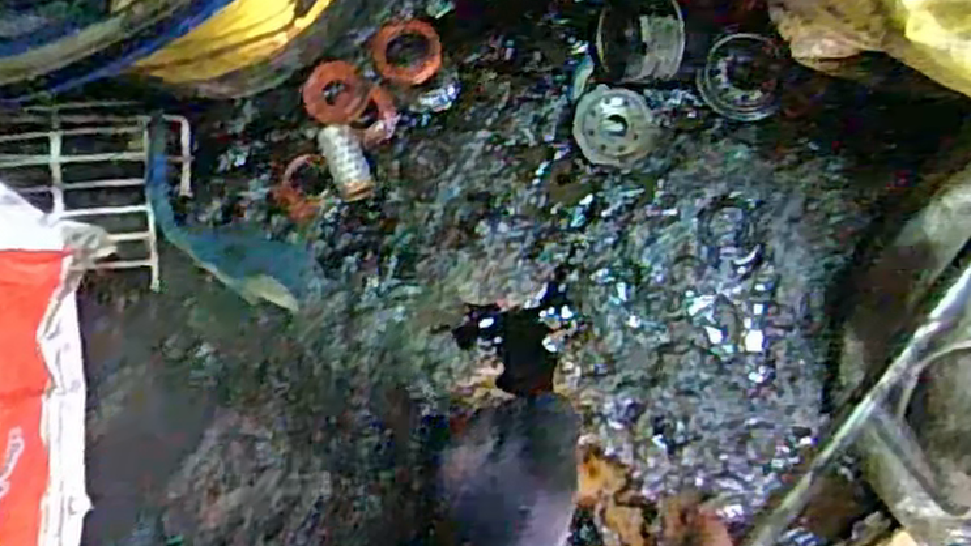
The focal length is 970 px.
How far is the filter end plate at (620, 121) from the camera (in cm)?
73.4
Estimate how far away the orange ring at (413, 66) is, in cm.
76.6
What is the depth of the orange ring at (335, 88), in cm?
74.7
